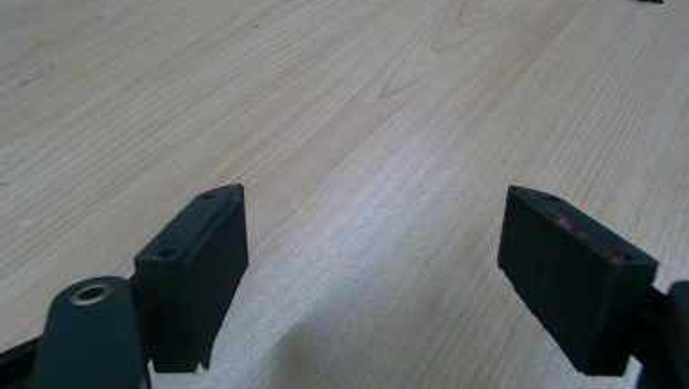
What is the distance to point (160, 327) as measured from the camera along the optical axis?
0.067 m

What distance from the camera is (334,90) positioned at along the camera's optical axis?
191 mm

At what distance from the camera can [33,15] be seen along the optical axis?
275 millimetres

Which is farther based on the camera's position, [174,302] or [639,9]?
[639,9]

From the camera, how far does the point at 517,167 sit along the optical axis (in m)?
0.153

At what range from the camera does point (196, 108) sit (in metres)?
0.191

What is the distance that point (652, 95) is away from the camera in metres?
0.172

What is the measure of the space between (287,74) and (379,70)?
0.157 feet

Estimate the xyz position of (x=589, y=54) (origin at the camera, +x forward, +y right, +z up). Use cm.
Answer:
(19.4, 12.2, 7.0)

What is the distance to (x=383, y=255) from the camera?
0.134 metres

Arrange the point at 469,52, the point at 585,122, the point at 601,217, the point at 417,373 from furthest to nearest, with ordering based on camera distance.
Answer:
the point at 469,52
the point at 585,122
the point at 601,217
the point at 417,373

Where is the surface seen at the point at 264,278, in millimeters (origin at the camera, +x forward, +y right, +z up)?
(131, -27, -28)

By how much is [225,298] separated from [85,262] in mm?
90

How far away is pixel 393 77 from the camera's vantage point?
19.4 centimetres

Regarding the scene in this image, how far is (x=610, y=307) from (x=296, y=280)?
0.089 meters

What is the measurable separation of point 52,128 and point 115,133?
0.120ft

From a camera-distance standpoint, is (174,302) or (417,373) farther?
(417,373)

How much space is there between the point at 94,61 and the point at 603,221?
0.271 meters

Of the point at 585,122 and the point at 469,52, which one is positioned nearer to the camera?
the point at 585,122

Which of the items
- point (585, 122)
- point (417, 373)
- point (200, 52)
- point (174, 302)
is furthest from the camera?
point (200, 52)

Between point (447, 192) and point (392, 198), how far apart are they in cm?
2.1

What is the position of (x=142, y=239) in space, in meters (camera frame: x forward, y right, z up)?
(0.145, -0.076, -0.017)

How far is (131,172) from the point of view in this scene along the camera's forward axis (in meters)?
0.167
